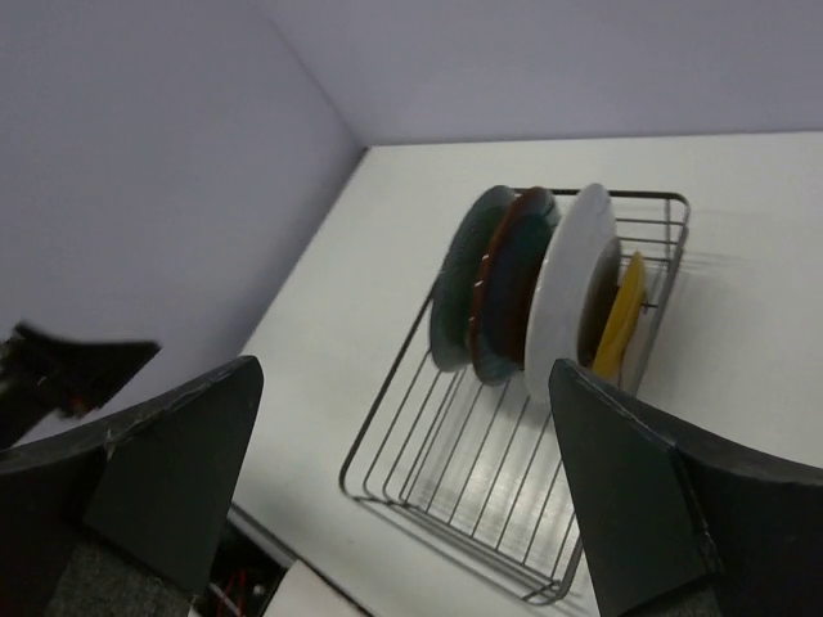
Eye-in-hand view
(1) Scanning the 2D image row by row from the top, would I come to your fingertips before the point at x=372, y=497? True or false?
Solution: True.
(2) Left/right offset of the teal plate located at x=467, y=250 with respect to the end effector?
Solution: Estimate: 4.5 centimeters right.
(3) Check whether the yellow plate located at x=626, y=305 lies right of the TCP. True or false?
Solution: True.
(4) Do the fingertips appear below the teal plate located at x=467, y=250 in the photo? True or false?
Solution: True.
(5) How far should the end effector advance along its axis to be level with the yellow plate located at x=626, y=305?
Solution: Roughly 20.2 centimeters ahead of the tips.
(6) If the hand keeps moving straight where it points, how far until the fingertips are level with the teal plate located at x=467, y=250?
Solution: 26.0 centimeters from the fingertips.
